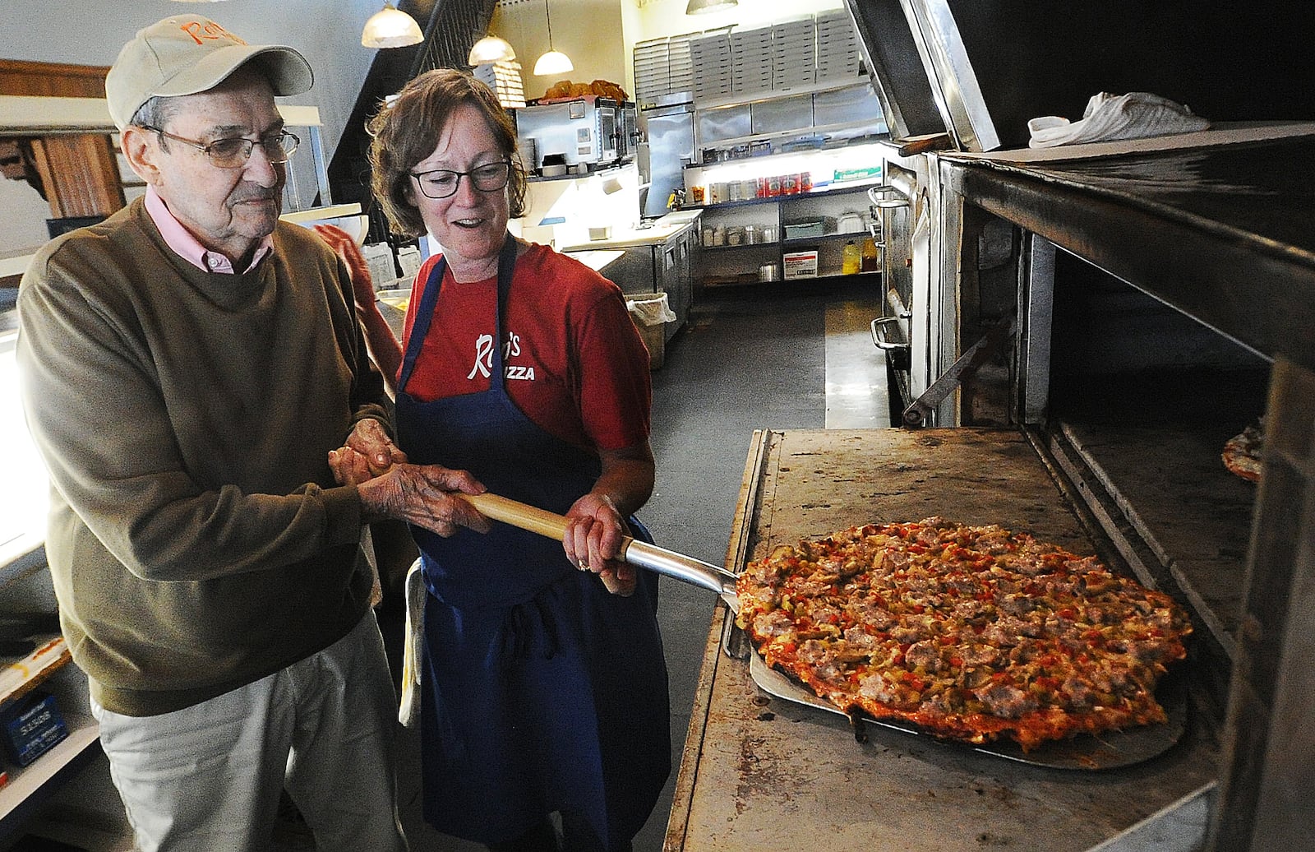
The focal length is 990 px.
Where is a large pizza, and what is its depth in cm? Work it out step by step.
Position in the image: (962, 632)
Edge pixels: (740, 597), (1183, 656)
Size in pixels = sqrt((1183 - 740)^2 + (656 - 597)^2) = 447 px
Actual size: about 47.5 cm
Distance = focal length * actual size / size in pixels = 990 * 47.5 / 447 = 105.2 cm
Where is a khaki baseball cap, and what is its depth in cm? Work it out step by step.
Position in the image: (192, 65)
Edge pixels: (105, 78), (302, 57)
Size in pixels = sqrt((302 - 105)^2 + (78 - 57)^2) = 198 px
Actual size: about 22.2 cm
Distance = focal length * actual size / size in pixels = 990 * 22.2 / 198 = 111.0 cm
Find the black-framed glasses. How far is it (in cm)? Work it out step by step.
Position in the image: (240, 147)
Edge pixels: (142, 127), (296, 149)
Size in pixels = sqrt((296 - 142)^2 + (149 - 127)^2) = 156 px
Actual size: about 17.9 cm
Distance = focal length * actual size / size in pixels = 990 * 17.9 / 156 = 113.6 cm
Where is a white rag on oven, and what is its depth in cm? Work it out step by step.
Position in the image: (1117, 120)
Edge pixels: (1029, 129), (1207, 121)
Size in pixels = sqrt((1207 - 1029)^2 + (129 - 121)^2) = 178 px
Actual size: about 22.8 cm
Distance = focal length * actual size / size in pixels = 990 * 22.8 / 178 = 126.8 cm
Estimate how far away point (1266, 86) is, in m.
1.49
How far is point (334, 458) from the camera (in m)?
1.29
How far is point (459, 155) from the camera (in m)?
1.20
